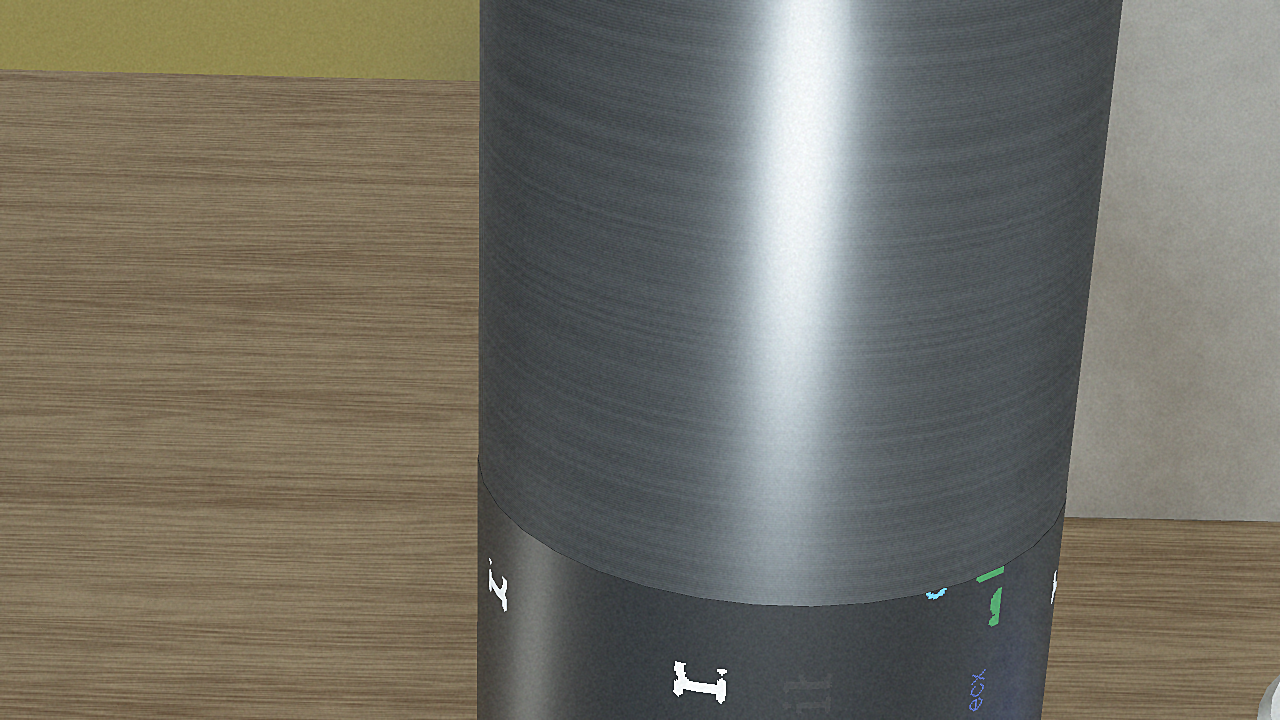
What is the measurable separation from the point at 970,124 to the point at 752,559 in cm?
6.5

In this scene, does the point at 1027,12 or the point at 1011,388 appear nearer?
the point at 1027,12

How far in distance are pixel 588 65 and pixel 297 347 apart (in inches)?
148.90

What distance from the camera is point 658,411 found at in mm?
331

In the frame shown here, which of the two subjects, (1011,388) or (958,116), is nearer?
(958,116)

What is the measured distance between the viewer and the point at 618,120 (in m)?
0.318

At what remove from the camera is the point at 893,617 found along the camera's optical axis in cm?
34.3

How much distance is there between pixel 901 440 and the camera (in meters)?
0.331

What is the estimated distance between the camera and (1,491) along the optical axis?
359.5cm

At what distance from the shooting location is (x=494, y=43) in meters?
0.336

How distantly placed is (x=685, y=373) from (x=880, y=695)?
0.184 ft

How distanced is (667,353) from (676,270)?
0.039ft

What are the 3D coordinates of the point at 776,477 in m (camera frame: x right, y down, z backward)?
(0.018, 0.015, -0.331)

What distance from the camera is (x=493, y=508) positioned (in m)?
0.365

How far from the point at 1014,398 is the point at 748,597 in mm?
45

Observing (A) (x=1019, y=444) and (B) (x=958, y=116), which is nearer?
(B) (x=958, y=116)

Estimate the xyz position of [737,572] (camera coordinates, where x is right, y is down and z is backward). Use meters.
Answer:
(0.013, 0.028, -0.338)

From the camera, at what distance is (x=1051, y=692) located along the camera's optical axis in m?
3.197

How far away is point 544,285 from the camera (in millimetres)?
337

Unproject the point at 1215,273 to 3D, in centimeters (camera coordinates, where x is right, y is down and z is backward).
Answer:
(78.7, -11.8, -345.3)
